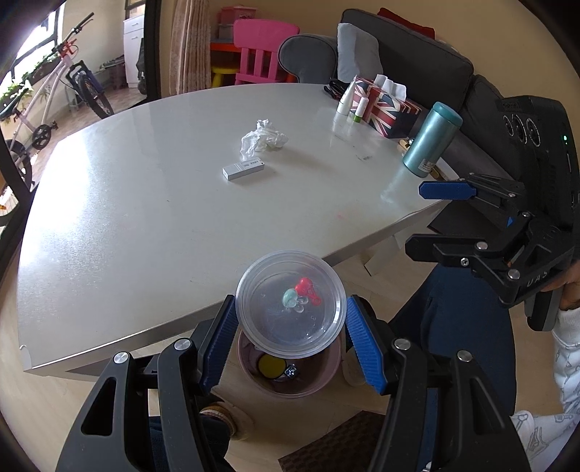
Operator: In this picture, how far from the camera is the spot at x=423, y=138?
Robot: 13.3 inches
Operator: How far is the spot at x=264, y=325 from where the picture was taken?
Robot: 4.6 inches
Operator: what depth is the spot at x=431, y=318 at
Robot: 11.0 inches
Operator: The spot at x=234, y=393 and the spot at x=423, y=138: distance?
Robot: 29.7 inches
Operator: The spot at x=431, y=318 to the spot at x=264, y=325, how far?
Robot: 11.2 inches
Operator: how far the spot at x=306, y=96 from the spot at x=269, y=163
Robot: 13.8 inches
